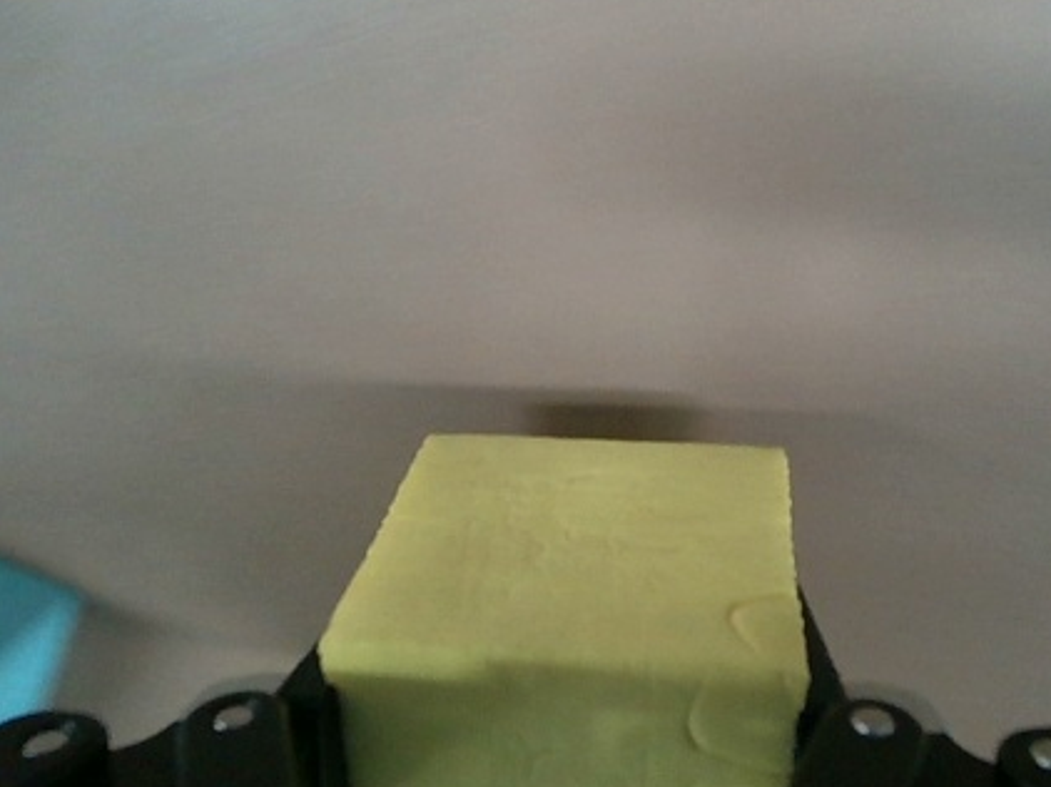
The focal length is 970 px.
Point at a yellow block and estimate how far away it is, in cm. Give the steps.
Location: (566, 656)
Opposite edges: (322, 657), (803, 657)
Span in the image = 803 − 322 = 481 px
True span ≈ 5.9 cm
Depth = focal length × true span ÷ span in the image = 970 × 5.9 ÷ 481 = 11.9 cm
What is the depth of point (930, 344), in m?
0.194
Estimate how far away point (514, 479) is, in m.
0.150
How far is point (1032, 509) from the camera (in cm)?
20.2
